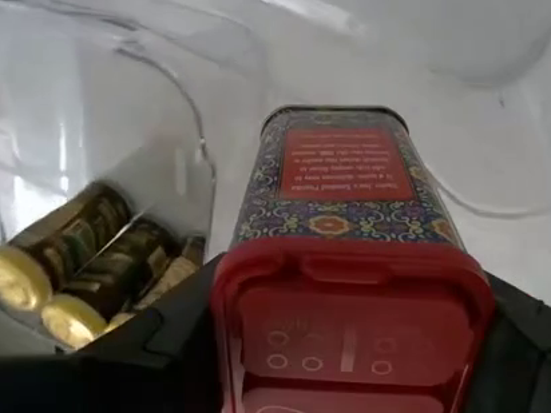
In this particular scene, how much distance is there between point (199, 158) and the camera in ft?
1.102

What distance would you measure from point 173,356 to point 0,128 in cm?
42.0

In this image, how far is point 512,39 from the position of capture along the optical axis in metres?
0.219

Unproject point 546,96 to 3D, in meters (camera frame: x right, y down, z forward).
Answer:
(0.148, -0.060, 0.227)

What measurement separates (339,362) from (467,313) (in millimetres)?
23

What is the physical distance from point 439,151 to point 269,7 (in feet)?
0.445

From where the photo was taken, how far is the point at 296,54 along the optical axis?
0.869 ft

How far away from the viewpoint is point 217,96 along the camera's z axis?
301 mm

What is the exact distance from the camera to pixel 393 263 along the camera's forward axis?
0.221ft

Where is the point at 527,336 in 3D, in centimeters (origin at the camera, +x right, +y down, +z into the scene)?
(3.8, 2.0, 6.4)

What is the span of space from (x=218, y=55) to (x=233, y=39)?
16 millimetres

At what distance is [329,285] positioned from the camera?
0.225 feet

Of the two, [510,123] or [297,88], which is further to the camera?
[297,88]

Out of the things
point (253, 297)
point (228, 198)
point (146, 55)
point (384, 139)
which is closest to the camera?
point (253, 297)

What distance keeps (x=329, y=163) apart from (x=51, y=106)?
33.9 centimetres

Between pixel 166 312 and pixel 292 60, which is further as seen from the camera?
pixel 292 60

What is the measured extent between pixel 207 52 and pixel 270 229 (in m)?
0.240

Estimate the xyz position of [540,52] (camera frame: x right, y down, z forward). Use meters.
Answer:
(0.139, -0.080, 0.218)

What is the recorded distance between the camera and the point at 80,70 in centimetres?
33.1

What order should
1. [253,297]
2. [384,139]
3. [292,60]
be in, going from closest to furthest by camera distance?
[253,297]
[384,139]
[292,60]

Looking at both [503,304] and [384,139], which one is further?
[384,139]

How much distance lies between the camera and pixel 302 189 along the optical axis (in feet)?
0.282

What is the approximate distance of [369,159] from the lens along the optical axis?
0.096 meters
